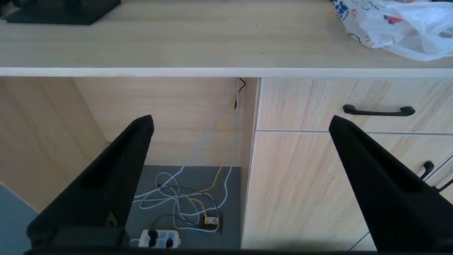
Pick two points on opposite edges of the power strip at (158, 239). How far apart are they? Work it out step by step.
Physical span ≈ 18.8 cm
Endpoints: (139, 239), (180, 239)
Span in the image = 180 - 139 = 41 px
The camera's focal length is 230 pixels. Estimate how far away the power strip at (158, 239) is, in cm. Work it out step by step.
Distance from the camera = focal length · physical span / span in the image = 230 · 18.8 / 41 = 105.5 cm
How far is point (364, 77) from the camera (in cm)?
38.4
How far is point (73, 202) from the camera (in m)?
0.073
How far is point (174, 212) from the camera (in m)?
1.185
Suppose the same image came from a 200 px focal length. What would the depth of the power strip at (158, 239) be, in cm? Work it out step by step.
Distance from the camera = focal length · physical span / span in the image = 200 · 18.8 / 41 = 91.7 cm
